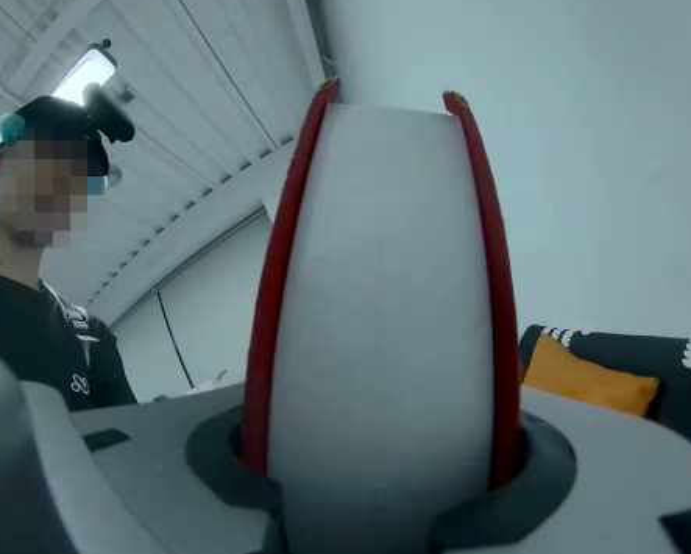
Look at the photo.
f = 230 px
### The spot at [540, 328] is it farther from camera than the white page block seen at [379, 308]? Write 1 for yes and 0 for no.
1

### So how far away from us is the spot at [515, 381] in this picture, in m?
Seen from the camera, the spot at [515, 381] lies at a depth of 0.057 m.

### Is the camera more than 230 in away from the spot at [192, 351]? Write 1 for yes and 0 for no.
0

